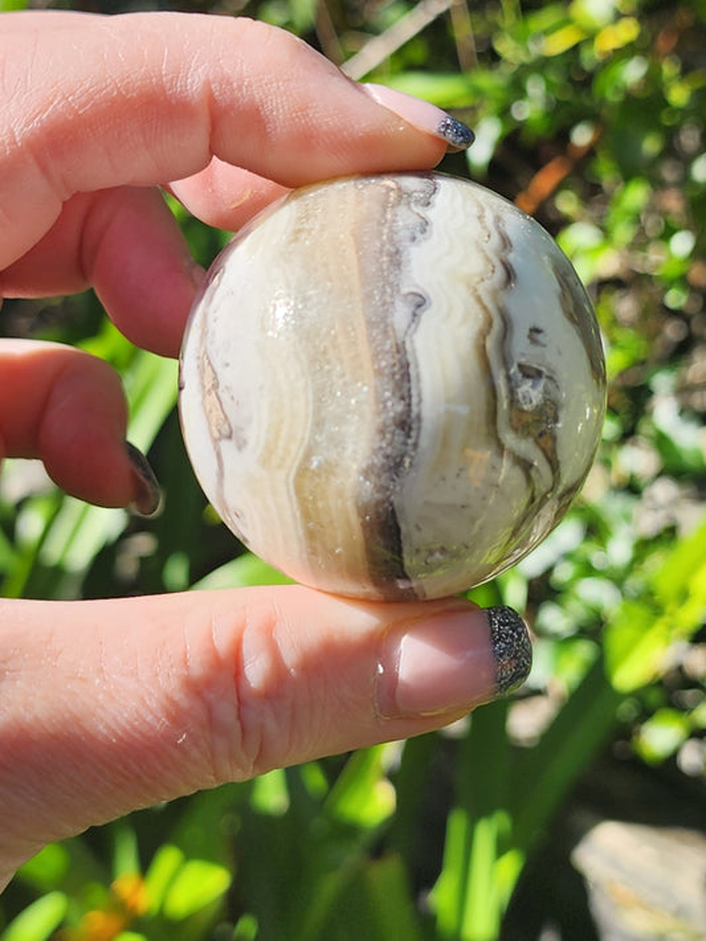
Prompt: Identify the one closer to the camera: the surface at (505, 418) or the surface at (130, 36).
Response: surface at (505, 418)

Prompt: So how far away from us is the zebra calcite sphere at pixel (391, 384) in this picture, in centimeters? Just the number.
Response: 17.4

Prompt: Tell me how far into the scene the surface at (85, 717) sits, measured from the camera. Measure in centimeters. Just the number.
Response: 18.4

